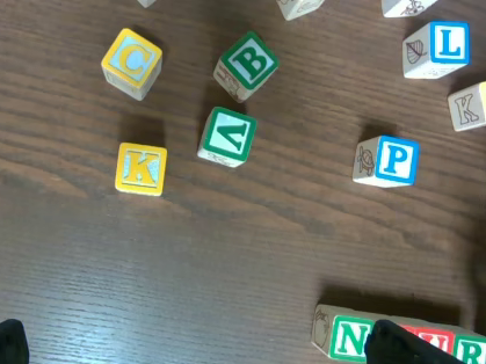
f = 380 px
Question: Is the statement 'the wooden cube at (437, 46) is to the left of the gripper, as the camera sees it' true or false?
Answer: false

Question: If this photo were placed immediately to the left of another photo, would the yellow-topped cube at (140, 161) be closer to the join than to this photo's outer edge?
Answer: no

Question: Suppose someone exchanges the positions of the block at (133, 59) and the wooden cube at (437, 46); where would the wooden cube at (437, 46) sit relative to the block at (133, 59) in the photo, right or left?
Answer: left

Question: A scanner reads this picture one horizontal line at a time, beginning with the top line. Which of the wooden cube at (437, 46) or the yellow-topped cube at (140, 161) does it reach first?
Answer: the wooden cube

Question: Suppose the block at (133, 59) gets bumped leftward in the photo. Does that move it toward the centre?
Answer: no

